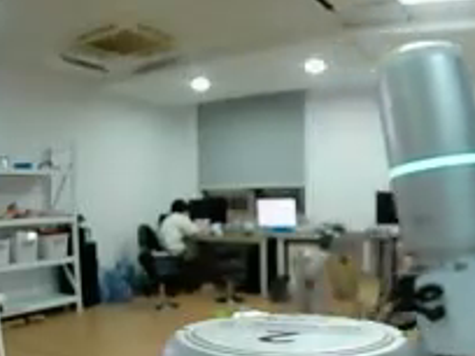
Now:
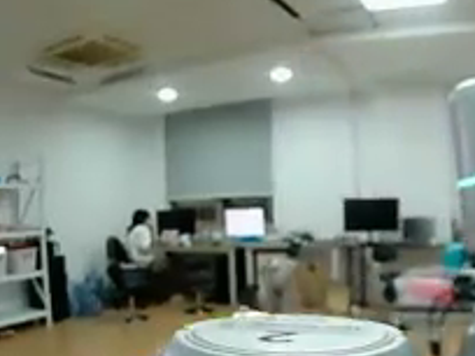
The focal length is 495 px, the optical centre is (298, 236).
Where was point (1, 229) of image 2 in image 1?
[32, 214]
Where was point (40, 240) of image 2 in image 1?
[72, 227]
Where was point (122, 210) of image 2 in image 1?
[155, 198]
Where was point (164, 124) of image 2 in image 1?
[197, 113]
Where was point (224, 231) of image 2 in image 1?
[256, 221]
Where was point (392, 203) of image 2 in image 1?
hidden
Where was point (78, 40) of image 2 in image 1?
[111, 29]
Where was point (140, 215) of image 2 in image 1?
[177, 203]
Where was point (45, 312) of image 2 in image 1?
[75, 298]
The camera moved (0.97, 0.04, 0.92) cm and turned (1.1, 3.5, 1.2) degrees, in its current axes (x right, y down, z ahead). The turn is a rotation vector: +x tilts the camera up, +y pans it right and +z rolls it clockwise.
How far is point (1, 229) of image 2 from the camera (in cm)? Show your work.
In image 1: (32, 214)
Lens distortion: too large to triangulate
Depth ≈ 413.7 cm
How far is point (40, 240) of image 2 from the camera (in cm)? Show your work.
In image 1: (72, 227)
Lens distortion: too large to triangulate
Depth ≈ 458.2 cm
